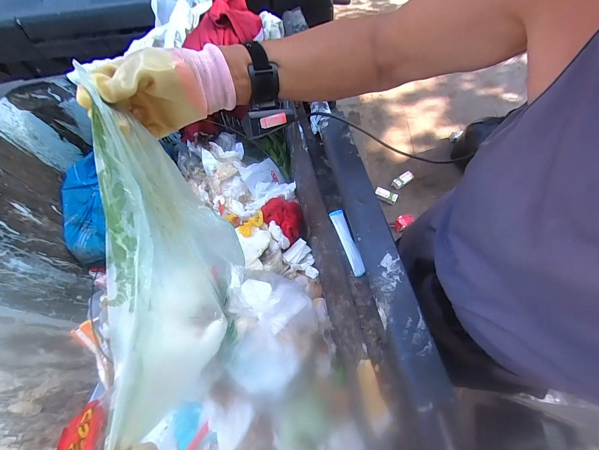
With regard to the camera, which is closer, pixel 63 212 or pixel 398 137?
pixel 63 212

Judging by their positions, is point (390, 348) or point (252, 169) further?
point (252, 169)

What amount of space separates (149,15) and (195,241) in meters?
0.664

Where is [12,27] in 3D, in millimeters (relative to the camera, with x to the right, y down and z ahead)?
(-753, -519, 737)

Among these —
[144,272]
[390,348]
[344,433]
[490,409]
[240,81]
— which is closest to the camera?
[144,272]

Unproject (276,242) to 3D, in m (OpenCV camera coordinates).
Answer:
(-0.054, 0.040, 0.659)

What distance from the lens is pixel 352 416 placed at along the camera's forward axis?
0.496 meters

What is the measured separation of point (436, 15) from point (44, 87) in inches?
33.66

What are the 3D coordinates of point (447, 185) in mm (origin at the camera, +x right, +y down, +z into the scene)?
(805, -214, 1522)

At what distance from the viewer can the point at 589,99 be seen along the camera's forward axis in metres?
0.178

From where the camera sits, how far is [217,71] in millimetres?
321

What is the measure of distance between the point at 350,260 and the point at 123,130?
0.348m

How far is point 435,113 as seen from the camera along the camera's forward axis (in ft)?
5.687

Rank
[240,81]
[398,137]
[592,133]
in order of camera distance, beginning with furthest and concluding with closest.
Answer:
[398,137], [240,81], [592,133]

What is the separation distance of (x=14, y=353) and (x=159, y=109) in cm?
57.9

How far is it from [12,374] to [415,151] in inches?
72.36

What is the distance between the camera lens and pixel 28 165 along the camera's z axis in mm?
681

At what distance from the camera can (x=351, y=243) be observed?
0.457 m

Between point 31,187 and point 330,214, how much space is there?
718mm

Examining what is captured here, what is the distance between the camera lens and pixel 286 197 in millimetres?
715

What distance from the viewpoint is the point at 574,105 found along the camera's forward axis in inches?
7.35

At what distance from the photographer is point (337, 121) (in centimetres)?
48.6

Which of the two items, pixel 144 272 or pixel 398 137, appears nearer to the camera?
pixel 144 272
